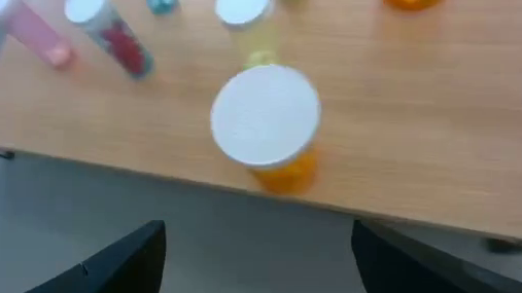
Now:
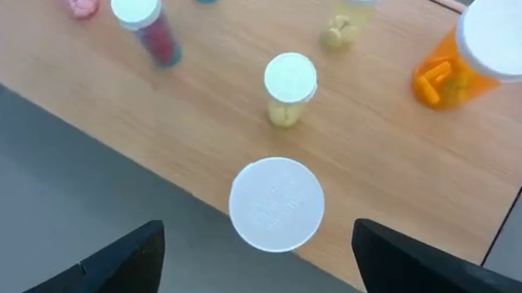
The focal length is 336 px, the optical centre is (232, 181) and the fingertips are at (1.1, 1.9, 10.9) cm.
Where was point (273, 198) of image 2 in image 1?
[257, 105]
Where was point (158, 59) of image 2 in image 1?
[130, 69]
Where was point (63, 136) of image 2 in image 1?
[72, 185]
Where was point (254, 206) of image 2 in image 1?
[239, 120]
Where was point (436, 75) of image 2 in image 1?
out of view
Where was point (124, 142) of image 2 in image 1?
[118, 156]
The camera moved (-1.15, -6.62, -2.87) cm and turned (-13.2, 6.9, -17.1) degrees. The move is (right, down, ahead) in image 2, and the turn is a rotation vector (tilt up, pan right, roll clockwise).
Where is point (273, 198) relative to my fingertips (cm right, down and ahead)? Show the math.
In image 1: (257, 105)
Lens distortion: small
Without the rotation = (257, 105) rotated by (13.2, -6.9, 17.1) degrees = (252, 25)
Shift in y = 25 - 198 = -173 px
Pixels from centre = 25 - 181 = -156 px
Depth = (focal length * move down - pixels from centre * move ahead) / shift = (336 * (-6.62) - (-156) * (-2.87)) / (-173) = (-2224.32 - 447.72) / (-173) = -2672.04 / (-173) = 15.4 cm
Right of the camera = (x - centre x) * depth / focal length = (273 - 232) * 15.4 / 336 = 1.9 cm
Down from the camera = (y - centre y) * depth / focal length = (198 - 181) * 15.4 / 336 = 0.8 cm
Offset = (right, down, depth) - fingertips = (1.9, 0.8, 15.4) - (1.1, 1.9, 10.9) = (0.8, -1.1, 4.5) cm
Between the fingers? no
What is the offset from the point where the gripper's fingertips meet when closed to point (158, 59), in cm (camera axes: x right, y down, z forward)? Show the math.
In image 1: (130, 69)
Lens distortion: small
Without the rotation = (130, 69) rotated by (13.2, -6.9, 17.1) degrees = (126, -70)
Shift in y = -70 - 59 = -129 px
Pixels from centre = -70 - 181 = -251 px
Depth = (focal length * move down - pixels from centre * move ahead) / shift = (336 * (-6.62) - (-251) * (-2.87)) / (-129) = (-2224.32 - 720.37) / (-129) = -2944.69 / (-129) = 22.8 cm
Right of the camera = (x - centre x) * depth / focal length = (158 - 232) * 22.8 / 336 = -5.0 cm
Down from the camera = (y - centre y) * depth / focal length = (59 - 181) * 22.8 / 336 = -8.3 cm
Offset = (right, down, depth) - fingertips = (-5.0, -8.3, 22.8) - (1.1, 1.9, 10.9) = (-6.1, -10.2, 11.9) cm
Between the fingers? no
